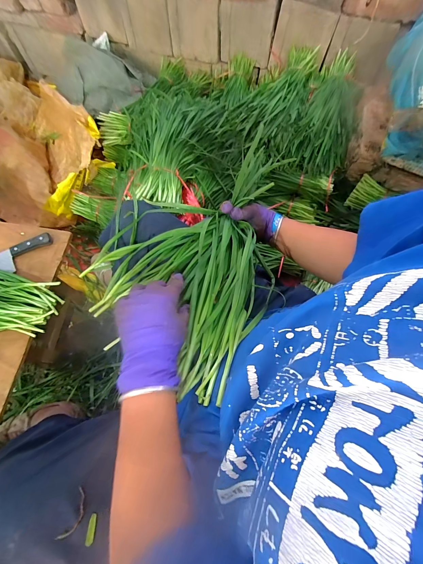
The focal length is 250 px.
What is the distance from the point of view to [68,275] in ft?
3.023

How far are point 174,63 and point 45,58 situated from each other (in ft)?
2.540

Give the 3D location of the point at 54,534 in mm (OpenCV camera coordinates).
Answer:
(-186, 298, 293)

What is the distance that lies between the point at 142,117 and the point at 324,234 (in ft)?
2.337

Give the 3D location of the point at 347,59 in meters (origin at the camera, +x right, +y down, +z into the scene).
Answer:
(0.469, -0.771, 0.858)

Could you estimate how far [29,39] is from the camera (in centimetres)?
124.7

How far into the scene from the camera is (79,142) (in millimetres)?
893

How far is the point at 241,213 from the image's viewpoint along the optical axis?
437 mm

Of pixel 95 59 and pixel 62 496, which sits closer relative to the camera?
pixel 62 496

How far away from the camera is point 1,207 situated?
1017mm

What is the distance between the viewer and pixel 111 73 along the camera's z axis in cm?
99.3

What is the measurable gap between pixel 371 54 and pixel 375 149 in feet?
1.154

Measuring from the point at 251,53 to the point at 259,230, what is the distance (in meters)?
0.944

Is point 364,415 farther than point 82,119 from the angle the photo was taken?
No

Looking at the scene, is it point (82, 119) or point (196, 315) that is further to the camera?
point (82, 119)

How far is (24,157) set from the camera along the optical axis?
98.3 centimetres

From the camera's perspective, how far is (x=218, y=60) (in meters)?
1.033

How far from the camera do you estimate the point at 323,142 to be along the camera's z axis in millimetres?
805

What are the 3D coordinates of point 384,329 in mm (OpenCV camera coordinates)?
(120, 33, 173)

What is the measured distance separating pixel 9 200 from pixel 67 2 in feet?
2.873

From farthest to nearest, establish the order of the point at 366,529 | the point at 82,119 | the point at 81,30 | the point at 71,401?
the point at 81,30
the point at 82,119
the point at 71,401
the point at 366,529

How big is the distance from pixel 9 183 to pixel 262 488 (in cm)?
131.0

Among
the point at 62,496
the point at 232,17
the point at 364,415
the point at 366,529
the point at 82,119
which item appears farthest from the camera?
the point at 232,17
